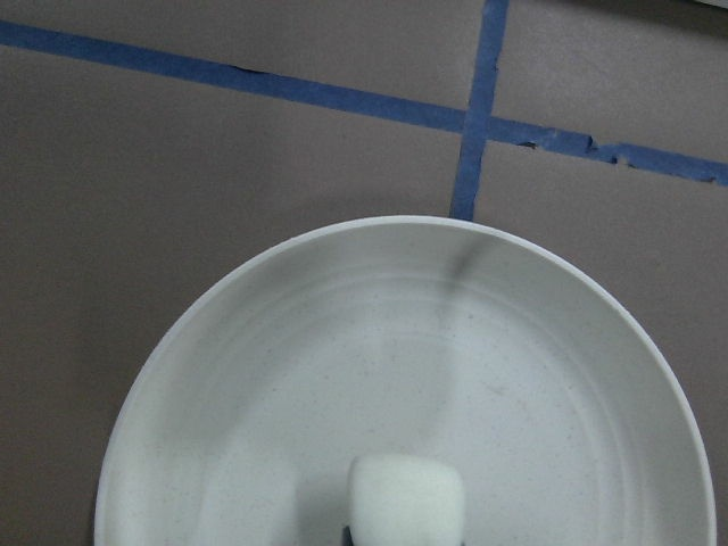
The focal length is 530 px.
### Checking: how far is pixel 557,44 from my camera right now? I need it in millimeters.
Estimated at 220 mm.

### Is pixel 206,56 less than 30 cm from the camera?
yes

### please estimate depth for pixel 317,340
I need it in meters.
0.195 m.

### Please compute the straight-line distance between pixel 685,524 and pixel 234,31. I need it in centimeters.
Around 24.9 cm, point to point.

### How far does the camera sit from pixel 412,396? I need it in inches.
Pixel 412,396 sits about 7.7 in away.

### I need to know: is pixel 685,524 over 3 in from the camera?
yes

